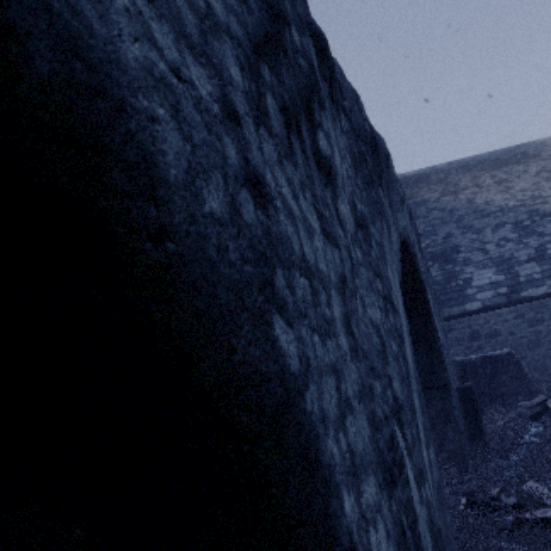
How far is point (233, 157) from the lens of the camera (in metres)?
1.07

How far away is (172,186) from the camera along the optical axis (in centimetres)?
78

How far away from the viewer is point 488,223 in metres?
17.5

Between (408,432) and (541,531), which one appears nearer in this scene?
(408,432)

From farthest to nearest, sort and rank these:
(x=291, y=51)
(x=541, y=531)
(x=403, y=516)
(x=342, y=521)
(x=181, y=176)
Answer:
(x=541, y=531)
(x=291, y=51)
(x=403, y=516)
(x=342, y=521)
(x=181, y=176)

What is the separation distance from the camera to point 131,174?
0.69 metres

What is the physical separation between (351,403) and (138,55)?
1066 mm

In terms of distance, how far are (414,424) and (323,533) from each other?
227 cm

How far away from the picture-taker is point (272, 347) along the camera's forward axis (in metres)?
0.96

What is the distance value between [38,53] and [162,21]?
45cm

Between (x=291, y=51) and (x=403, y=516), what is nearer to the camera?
(x=403, y=516)

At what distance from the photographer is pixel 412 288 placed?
7551 millimetres

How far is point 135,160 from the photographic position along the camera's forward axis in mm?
700

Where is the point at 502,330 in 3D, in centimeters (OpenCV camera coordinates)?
(644, 158, 1453)

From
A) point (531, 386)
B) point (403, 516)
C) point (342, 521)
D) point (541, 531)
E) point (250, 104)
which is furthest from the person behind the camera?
point (531, 386)

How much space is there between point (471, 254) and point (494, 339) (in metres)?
3.19

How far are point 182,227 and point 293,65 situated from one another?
1.52 m

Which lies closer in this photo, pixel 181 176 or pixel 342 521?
pixel 181 176

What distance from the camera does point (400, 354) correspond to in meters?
3.28

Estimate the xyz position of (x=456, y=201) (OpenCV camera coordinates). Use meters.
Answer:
(6.65, -2.69, 19.23)

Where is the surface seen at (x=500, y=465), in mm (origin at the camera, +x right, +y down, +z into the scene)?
(3655, 3092, 8207)

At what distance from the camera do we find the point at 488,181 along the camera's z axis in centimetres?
1966

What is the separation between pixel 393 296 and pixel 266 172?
2.59 meters
